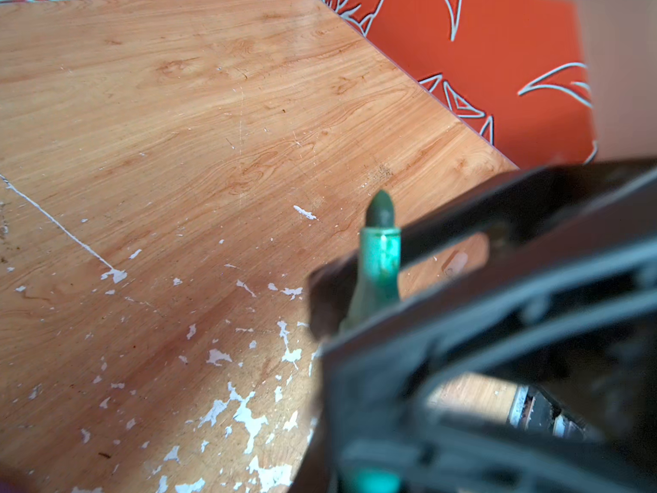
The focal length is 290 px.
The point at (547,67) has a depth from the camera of 44.1 cm.
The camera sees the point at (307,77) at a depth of 45.6 cm.
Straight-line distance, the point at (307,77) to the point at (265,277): 32.3 cm.
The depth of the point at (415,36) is 56.7 cm.
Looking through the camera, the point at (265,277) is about 29.3 cm away.
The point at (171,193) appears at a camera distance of 31.3 cm.
